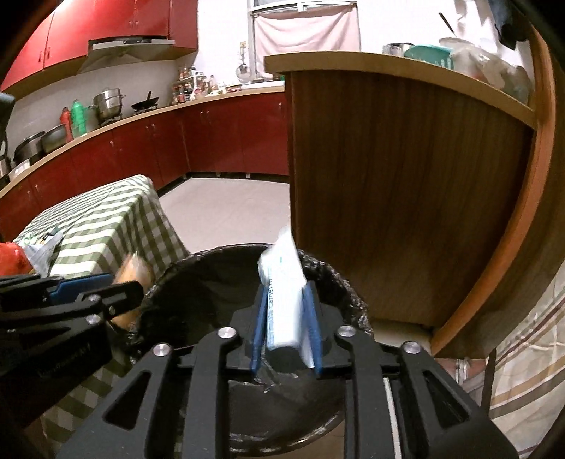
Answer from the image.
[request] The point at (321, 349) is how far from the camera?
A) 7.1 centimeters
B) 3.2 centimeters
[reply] A
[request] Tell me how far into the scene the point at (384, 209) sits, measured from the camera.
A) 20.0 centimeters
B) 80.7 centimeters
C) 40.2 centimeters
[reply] C
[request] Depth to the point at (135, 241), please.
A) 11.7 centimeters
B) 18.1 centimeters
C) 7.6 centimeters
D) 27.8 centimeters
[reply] D
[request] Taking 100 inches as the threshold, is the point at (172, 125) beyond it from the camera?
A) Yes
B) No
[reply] B
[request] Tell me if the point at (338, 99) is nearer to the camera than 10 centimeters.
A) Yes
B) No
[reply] B
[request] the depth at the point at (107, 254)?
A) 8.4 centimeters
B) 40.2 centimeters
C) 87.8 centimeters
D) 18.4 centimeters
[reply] D
